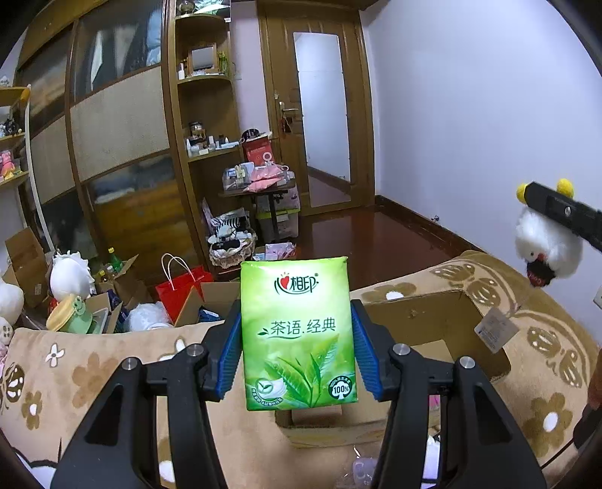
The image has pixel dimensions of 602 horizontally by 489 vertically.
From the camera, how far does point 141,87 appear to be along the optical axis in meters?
0.779

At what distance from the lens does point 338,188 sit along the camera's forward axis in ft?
6.815

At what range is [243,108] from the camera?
4.912 feet

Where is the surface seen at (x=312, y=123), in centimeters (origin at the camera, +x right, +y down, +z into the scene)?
(12.1, -102.2, 175.1)

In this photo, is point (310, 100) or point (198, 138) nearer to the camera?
point (198, 138)

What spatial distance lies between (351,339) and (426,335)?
0.917 feet

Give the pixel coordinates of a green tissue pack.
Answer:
(298,334)

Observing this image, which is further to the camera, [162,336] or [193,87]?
[193,87]

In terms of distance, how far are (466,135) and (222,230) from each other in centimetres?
155.5

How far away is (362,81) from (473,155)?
119.9cm

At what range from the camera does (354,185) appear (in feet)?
6.768

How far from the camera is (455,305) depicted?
26.5 centimetres

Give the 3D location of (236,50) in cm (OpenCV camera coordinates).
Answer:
(-47.0, -150.6, 126.4)

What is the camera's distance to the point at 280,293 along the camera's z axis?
0.101 meters

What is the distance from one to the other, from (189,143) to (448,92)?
1567 millimetres

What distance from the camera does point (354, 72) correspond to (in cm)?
156.5

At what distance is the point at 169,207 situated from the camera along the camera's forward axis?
3.844ft

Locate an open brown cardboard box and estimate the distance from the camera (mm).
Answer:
(425, 320), 279 mm

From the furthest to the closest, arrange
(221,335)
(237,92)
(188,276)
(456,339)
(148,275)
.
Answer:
(237,92), (148,275), (188,276), (456,339), (221,335)
